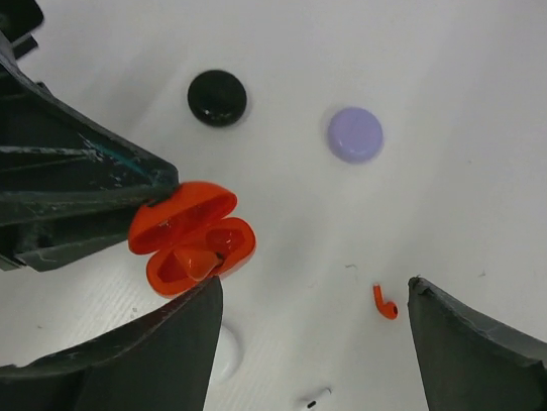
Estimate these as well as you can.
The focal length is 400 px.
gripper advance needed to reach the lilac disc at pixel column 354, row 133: 20.5 cm
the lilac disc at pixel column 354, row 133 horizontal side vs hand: right
